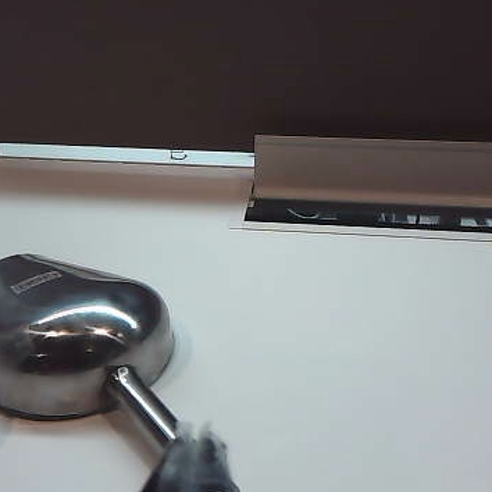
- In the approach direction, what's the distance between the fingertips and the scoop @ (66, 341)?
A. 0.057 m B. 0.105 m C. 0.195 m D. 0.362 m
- C
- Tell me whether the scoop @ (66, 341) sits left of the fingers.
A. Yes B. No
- A
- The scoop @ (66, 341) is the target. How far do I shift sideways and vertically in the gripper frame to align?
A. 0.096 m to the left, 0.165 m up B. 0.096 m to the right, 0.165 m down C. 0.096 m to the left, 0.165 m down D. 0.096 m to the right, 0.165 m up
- C
